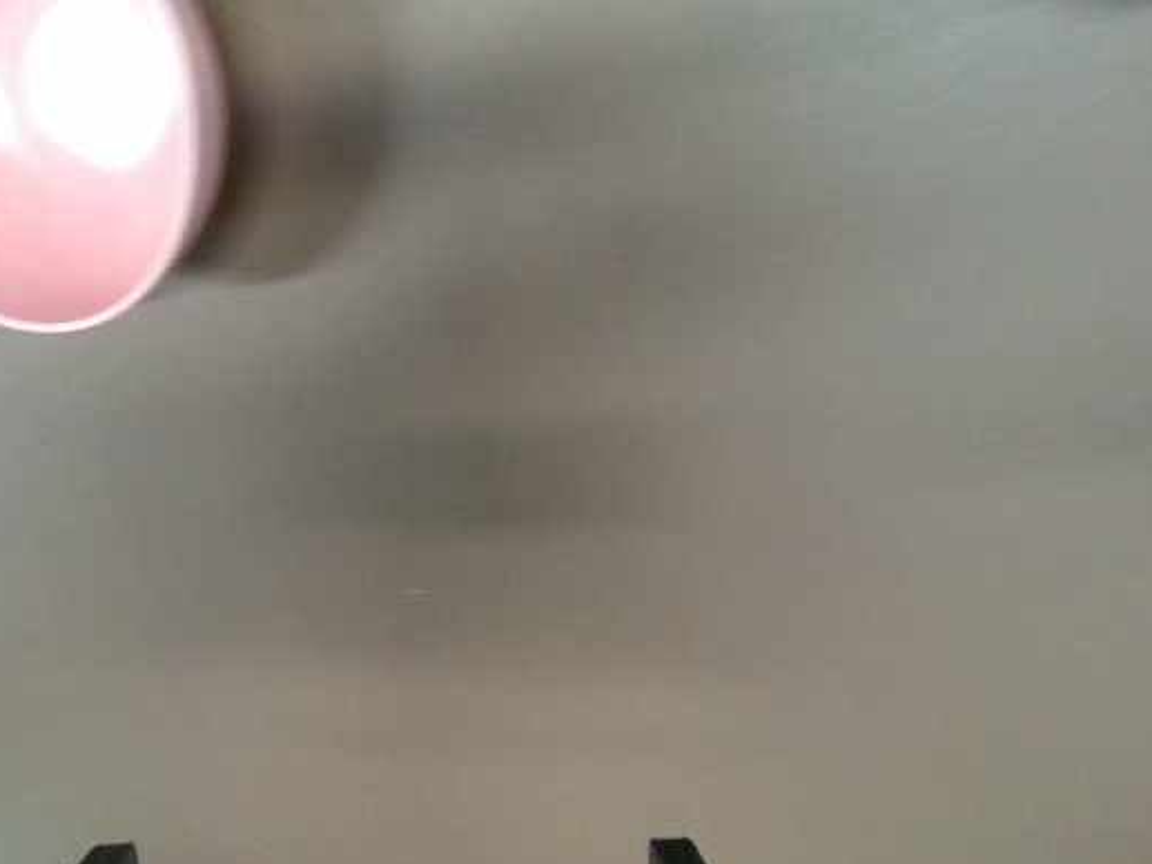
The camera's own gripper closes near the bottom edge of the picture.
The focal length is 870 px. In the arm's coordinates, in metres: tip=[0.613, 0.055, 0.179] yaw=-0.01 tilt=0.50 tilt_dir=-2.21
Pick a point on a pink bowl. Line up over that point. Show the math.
Pink bowl: at (27, 150)
Where the gripper would land: (571, 466)
Gap right in the picture ≈ -0.192 m
Gap up in the picture ≈ 0.106 m
Picture right, in the arm's axes = (cos(yaw), sin(yaw)) = (cos(-0.01), sin(-0.01)) = (1.000, -0.010)
Picture up, in the arm's axes = (-sin(yaw), cos(yaw)) = (0.010, 1.000)
Move = gap right · picture right + gap up · picture up = -0.192 · (1.000, -0.010) + 0.106 · (0.010, 1.000) = (-0.191, 0.108) m
Goal = tip + move = (0.613, 0.055) + (-0.191, 0.108) = (0.422, 0.163) m
Length of the move = √((-0.191)² + 0.108²) = 0.219 m
Lined up before the move (within 0.02 m)? 0.219 ≥ 0.02, so no
